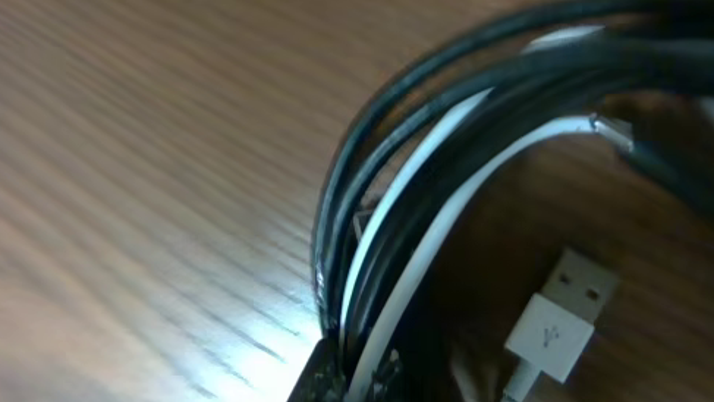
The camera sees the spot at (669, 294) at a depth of 105 millimeters.
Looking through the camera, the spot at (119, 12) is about 137 millimeters away.
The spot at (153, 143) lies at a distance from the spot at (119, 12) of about 40 millimeters.
